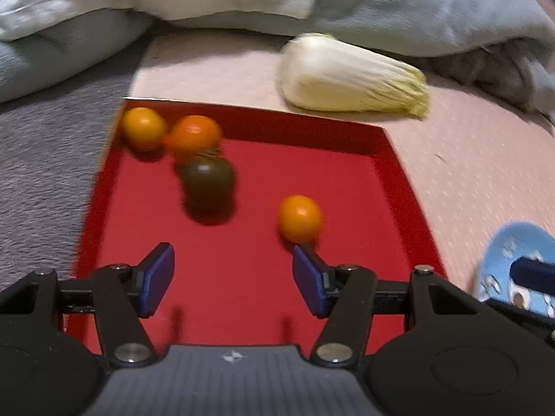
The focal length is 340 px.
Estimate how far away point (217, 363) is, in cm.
6.0
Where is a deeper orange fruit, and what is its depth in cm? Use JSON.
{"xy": [195, 134], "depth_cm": 24.9}
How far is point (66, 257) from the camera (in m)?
0.205
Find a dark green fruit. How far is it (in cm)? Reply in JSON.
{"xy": [209, 178], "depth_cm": 22.7}
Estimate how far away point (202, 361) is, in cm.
6.1
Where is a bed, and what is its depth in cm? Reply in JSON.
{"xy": [486, 167], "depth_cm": 34.5}
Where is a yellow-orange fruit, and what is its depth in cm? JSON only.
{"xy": [144, 127], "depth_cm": 26.1}
